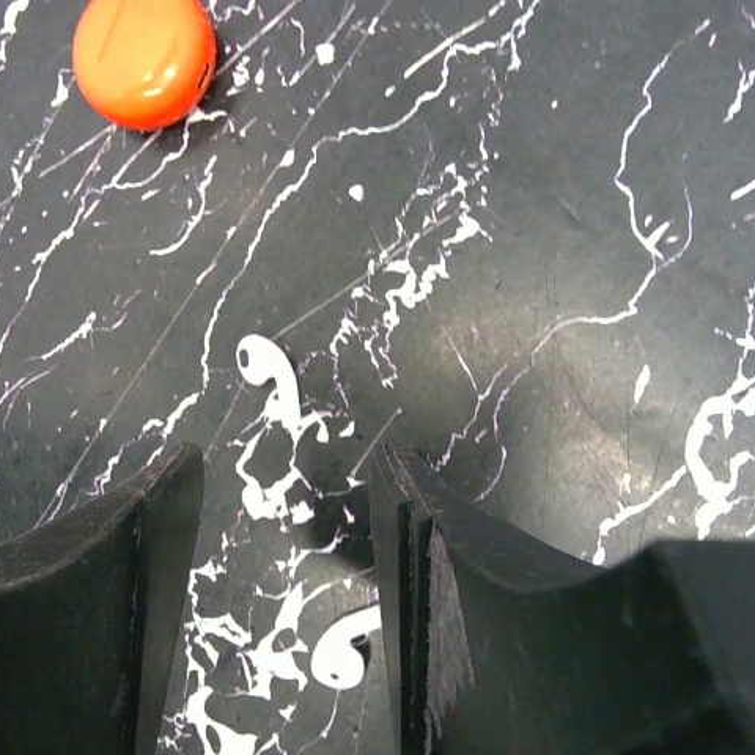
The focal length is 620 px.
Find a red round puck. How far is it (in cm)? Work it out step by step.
Position in the image: (142, 60)
Edges: (73, 66), (216, 66)
Size in the image = 216 - 73 = 143 px
True size: about 4.8 cm
Distance = focal length * true size / size in the image = 620 * 4.8 / 143 = 20.8 cm
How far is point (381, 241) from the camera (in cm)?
19.4
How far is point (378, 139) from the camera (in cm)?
19.6
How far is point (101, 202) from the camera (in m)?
0.223
